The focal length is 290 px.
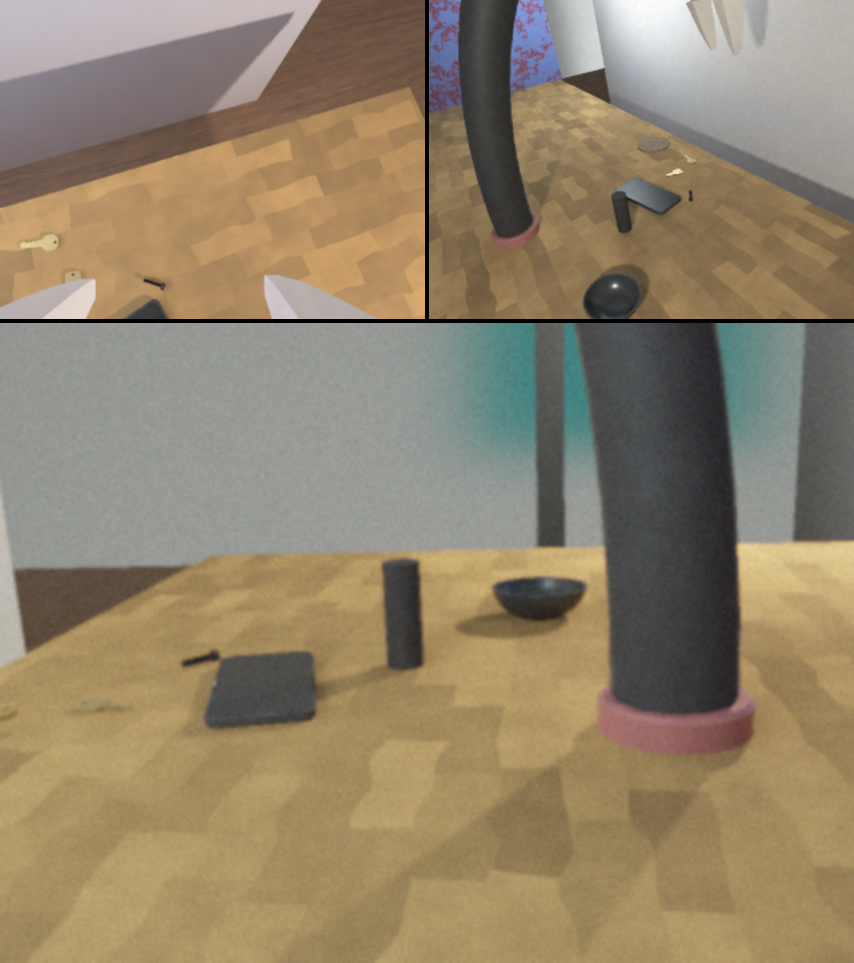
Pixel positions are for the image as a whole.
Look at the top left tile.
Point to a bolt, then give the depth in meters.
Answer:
(154, 283), 0.400 meters

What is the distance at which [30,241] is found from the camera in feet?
1.316

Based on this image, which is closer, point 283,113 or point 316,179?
point 316,179

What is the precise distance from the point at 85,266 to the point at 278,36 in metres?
0.695

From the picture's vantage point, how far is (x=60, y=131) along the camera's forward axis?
0.926 meters

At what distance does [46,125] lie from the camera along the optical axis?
84.8 cm

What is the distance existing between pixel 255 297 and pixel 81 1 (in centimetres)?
52.0

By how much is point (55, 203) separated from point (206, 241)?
0.727 ft

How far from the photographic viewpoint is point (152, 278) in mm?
407

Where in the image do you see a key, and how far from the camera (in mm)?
(72,278), 395 mm

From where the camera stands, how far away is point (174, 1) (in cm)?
52.9

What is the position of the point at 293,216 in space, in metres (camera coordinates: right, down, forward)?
(0.122, 0.086, 0.442)

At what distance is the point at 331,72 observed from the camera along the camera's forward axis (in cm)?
131.9

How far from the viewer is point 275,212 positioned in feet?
1.445

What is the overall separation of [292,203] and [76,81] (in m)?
0.551

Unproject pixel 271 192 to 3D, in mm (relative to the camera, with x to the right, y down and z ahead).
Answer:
(90, 50, 446)

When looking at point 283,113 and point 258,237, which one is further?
point 283,113

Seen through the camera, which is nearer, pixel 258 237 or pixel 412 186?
pixel 258 237

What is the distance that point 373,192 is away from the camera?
461 millimetres
